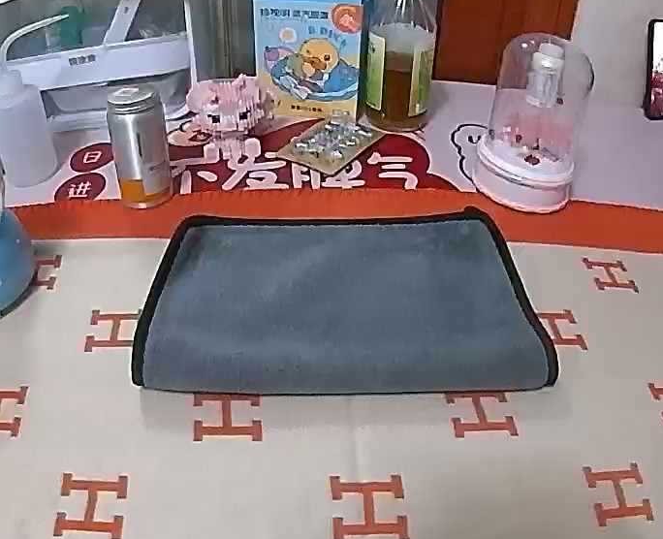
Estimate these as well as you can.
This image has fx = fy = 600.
<question>Range to the cream tablecloth seen at (368, 500), in mm?</question>
<answer>About 339 millimeters.</answer>
<question>depth of point (575, 85)
[mm]</question>
<answer>About 513 millimeters.</answer>
<question>Of the duck-printed box seen at (313, 40) and the grey towel seen at (344, 311), which lies nearer to the camera?</question>
<answer>The grey towel.</answer>
<question>Guess how far the silver can seen at (136, 146) is from the lens. [mm]</question>
<answer>About 516 millimeters.</answer>
<question>Depth reading at point (608, 288), in mm?</question>
<answer>About 500 millimeters.</answer>
<question>Depth of point (501, 195) from the viewer, in mm?</question>
<answer>About 576 millimeters.</answer>
<question>distance camera point (135, 234)
[mm]</question>
<answer>About 523 millimeters.</answer>
